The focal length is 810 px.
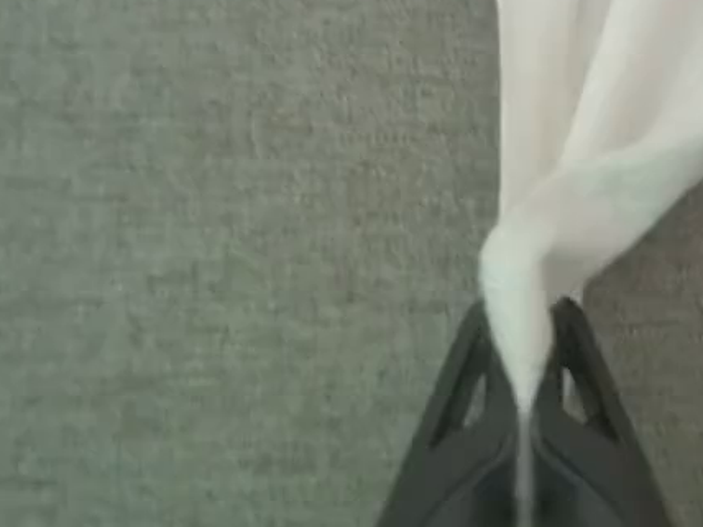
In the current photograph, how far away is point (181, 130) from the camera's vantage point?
0.420 feet

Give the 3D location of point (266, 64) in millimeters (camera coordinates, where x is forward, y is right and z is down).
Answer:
(130, -13, -31)

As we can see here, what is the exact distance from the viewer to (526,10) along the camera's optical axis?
0.122 meters

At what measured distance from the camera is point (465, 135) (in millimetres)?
124

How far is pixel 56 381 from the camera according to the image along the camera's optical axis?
11.9 centimetres

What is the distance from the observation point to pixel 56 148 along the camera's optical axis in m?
0.129

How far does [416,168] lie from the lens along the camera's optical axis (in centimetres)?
12.3

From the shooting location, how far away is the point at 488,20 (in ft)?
0.427

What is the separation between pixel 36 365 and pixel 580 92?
83mm

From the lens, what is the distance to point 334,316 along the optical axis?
118 mm

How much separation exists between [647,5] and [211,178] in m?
0.071

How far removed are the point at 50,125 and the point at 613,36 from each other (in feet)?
0.276

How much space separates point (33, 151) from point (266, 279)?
3.9 cm

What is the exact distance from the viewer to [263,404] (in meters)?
0.116

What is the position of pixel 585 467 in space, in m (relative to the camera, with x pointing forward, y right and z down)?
(0.071, 0.021, 0.018)

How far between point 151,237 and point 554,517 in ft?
0.238

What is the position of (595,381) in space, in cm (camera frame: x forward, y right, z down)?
(8.2, 2.5, 1.2)
